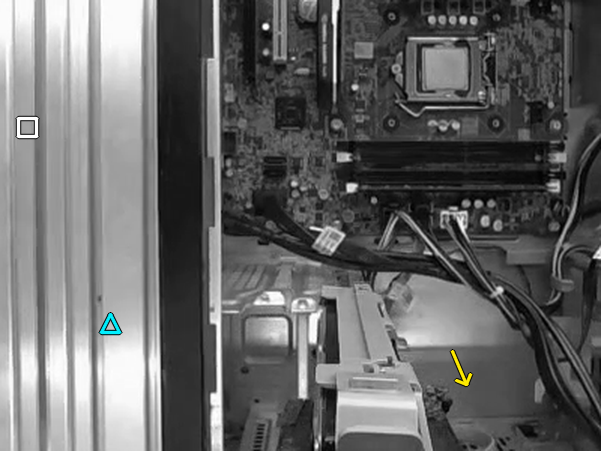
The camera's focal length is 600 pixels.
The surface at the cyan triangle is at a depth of 17.6 in.
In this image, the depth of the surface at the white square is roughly 17.2 in.
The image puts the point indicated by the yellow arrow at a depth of 17.6 in.
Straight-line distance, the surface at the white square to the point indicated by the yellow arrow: 14.8 in.
